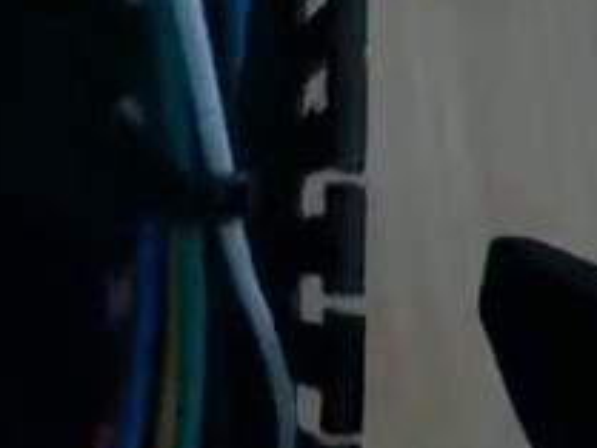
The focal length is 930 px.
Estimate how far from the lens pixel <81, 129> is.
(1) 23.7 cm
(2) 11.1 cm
(2) 11.1 cm
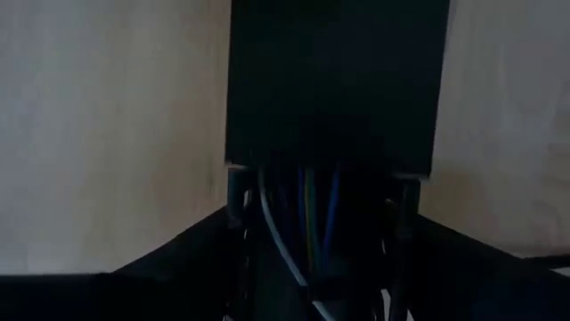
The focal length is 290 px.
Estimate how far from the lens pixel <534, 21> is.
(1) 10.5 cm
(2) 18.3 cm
(1) 10.5 cm
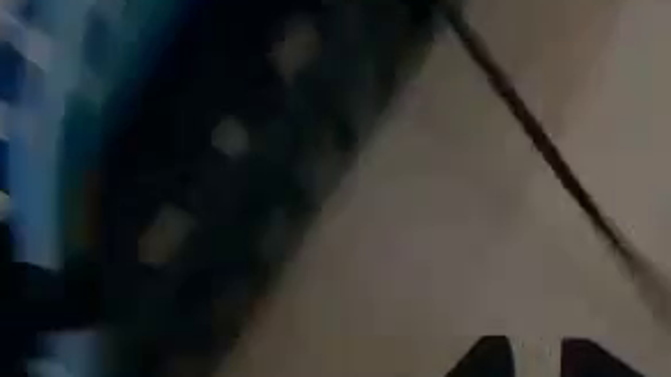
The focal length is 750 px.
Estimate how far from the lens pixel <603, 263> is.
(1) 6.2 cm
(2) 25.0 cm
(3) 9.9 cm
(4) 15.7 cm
(4) 15.7 cm
